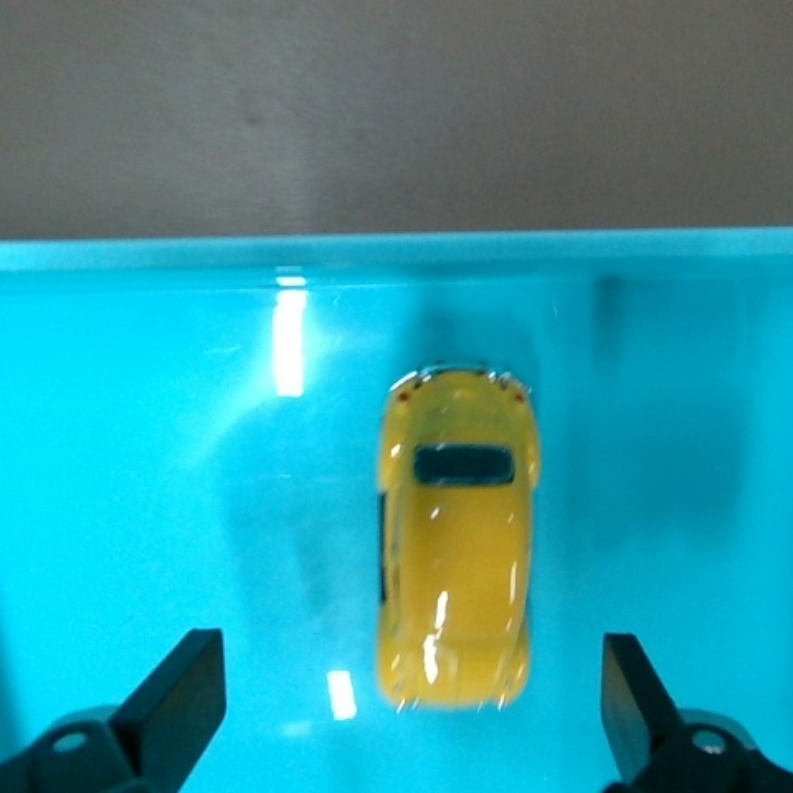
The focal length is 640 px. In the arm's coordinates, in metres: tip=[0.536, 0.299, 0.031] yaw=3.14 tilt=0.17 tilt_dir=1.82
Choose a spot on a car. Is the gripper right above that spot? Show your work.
Car: pixel (455, 537)
Going straight down, the gripper lands at: (416, 645)
Error right in the image ~ 0.011 m
Error up in the image ~ 0.030 m
Image right, in the arm's axes = (cos(yaw), sin(yaw)) = (cos(3.14), sin(3.14)) = (-1.000, 0.002)
Image up, in the arm's axes = (-sin(yaw), cos(yaw)) = (-0.002, -1.000)
Move = error right * image right + error up * image up = 0.011 * (-1.000, 0.002) + 0.030 * (-0.002, -1.000) = (-0.011, -0.030) m
Goal = tip + move = (0.536, 0.299) + (-0.011, -0.030) = (0.525, 0.269) m
Length of the move = sqrt((-0.011)**2 + (-0.030)**2) = 0.032 m
Lined up (within 0.02 m)? 0.032 >= 0.02, so no
